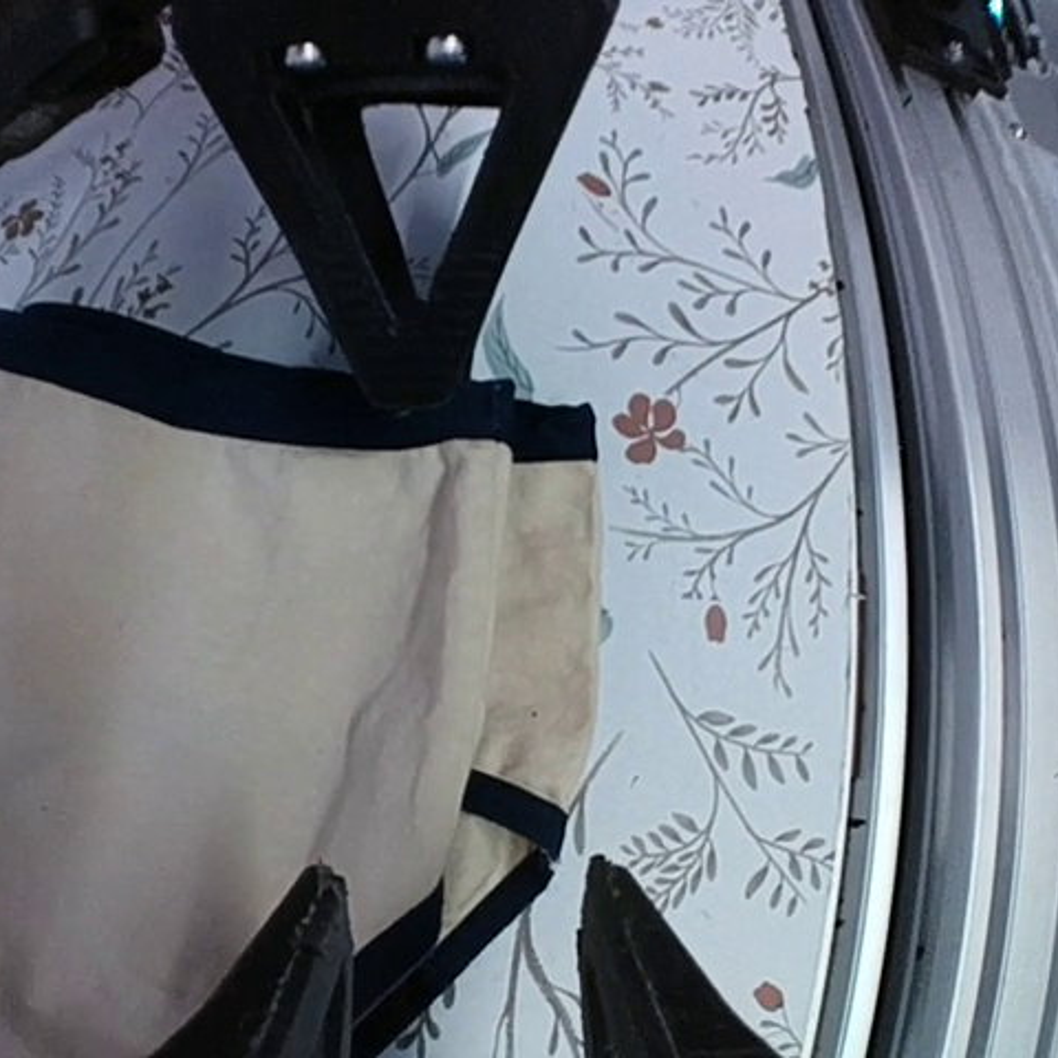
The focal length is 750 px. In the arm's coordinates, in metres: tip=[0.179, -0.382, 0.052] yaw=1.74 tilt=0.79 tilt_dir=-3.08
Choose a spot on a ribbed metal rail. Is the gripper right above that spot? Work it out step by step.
Ribbed metal rail: at (1001, 552)
Where the gripper would land: (446, 866)
Offset right in the image ≈ 0.159 m
Offset up in the image ≈ 0.068 m
Image right, in the arm's axes = (cos(yaw), sin(yaw)) = (cos(1.74), sin(1.74)) = (-0.168, 0.986)
Image up, in the arm's axes = (-sin(yaw), cos(yaw)) = (-0.986, -0.168)
Move = offset right × image right + offset up × image up = 0.159 × (-0.168, 0.986) + 0.068 × (-0.986, -0.168) = (-0.094, 0.145) m
Target = tip + move = (0.179, -0.382) + (-0.094, 0.145) = (0.085, -0.237) m
Distance to move = √((-0.094)² + 0.145²) = 0.173 m
Lined up (within 0.02 m)? 0.173 ≥ 0.02, so no
